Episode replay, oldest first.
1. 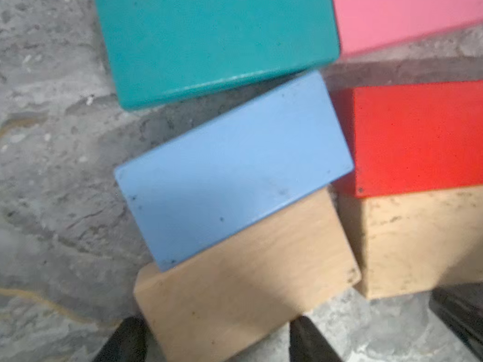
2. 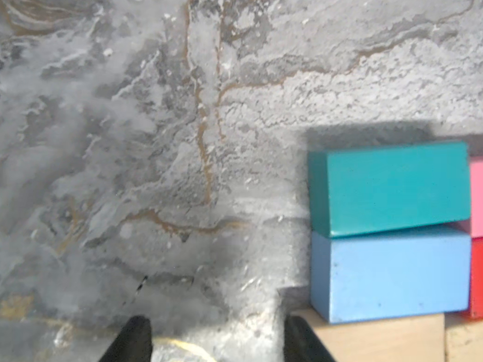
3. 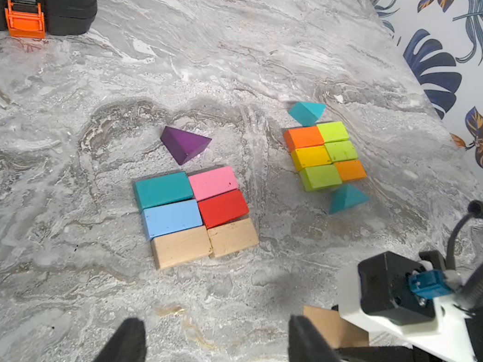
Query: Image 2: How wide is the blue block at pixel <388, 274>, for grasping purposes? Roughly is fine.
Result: 3 centimeters, roughly.
